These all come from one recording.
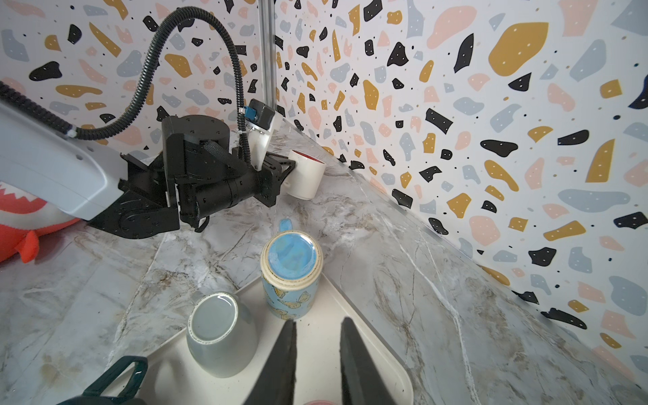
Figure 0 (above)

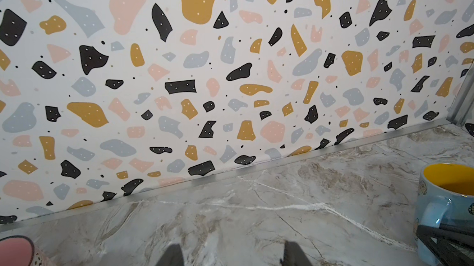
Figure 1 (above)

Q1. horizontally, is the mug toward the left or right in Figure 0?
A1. left

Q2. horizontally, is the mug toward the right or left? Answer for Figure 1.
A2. right

